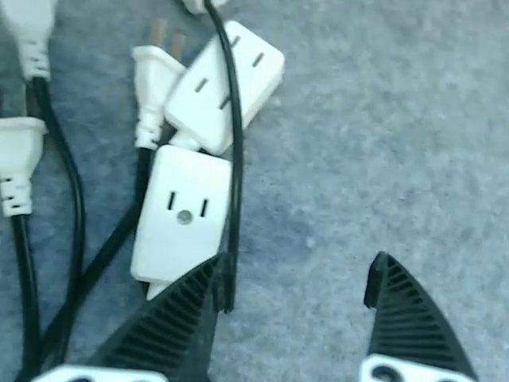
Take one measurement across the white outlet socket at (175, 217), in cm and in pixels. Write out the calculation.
Real size ≈ 2.8 cm
Edge pixels: (142, 209), (222, 229)
Size in the image = √((222 - 142)² + (229 - 209)²) = 82 px
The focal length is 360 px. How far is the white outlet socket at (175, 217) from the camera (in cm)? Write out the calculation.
Distance from the camera = focal length × real size / size in the image = 360 × 2.8 / 82 = 12.3 cm
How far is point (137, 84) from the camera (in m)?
0.141
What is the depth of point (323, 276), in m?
0.150
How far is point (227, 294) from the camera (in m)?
0.116
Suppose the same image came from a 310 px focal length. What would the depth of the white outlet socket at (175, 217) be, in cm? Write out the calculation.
Distance from the camera = focal length × real size / size in the image = 310 × 2.8 / 82 = 10.6 cm
